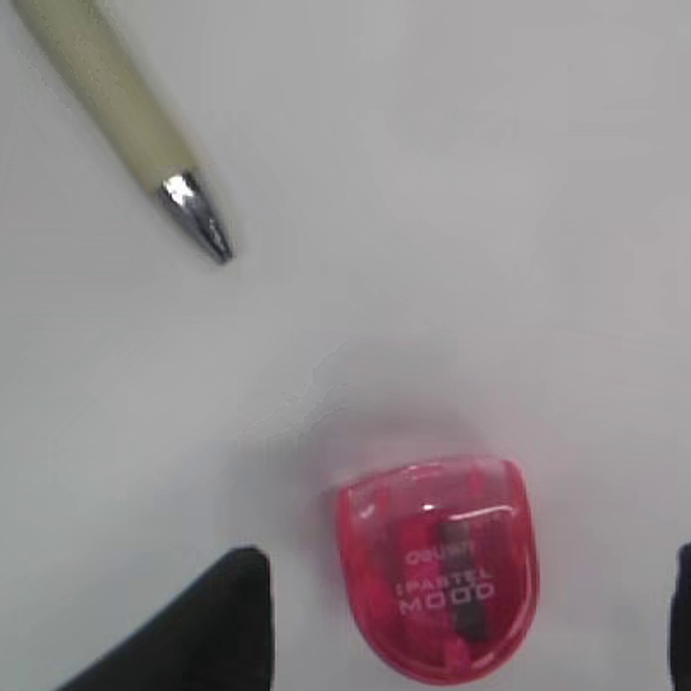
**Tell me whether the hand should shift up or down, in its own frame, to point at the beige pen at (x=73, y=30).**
up

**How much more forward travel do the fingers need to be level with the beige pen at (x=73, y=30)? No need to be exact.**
5 centimetres

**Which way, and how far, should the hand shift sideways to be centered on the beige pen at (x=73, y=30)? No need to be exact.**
left by 7 centimetres

